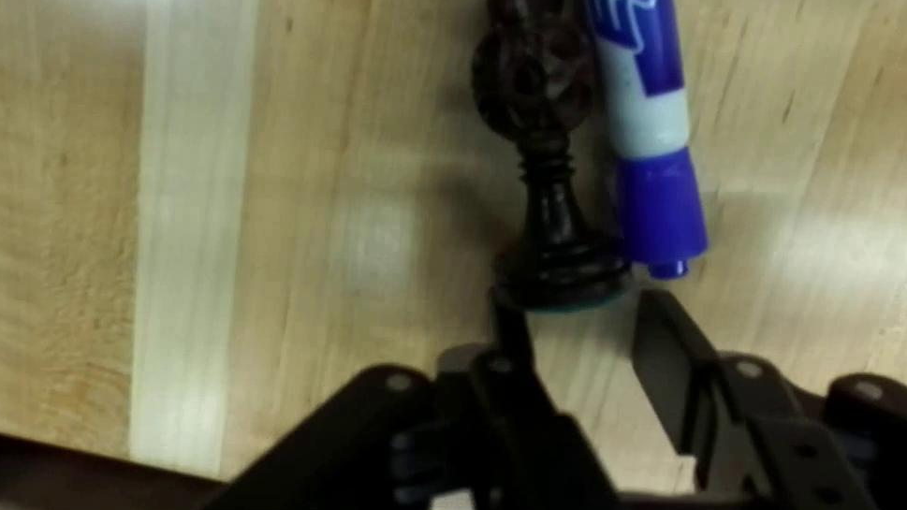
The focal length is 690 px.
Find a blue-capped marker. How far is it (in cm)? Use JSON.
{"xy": [673, 218], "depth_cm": 14.5}
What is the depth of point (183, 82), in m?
0.16
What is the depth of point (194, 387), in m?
0.19
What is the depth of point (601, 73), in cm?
14.3
